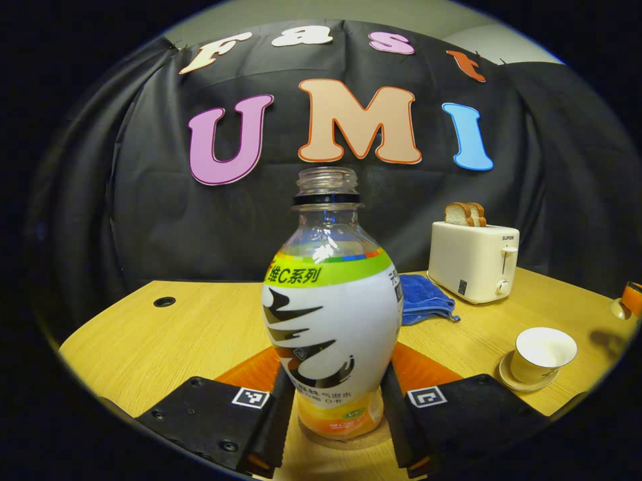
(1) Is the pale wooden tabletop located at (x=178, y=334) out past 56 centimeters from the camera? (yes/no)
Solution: No.
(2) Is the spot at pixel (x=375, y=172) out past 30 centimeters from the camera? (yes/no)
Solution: Yes.
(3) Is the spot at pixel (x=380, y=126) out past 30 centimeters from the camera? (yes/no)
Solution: Yes.
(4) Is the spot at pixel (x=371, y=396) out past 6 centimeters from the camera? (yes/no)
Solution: Yes.
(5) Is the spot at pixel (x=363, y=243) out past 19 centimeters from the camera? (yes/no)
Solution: No.
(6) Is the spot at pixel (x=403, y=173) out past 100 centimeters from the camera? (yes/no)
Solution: No.
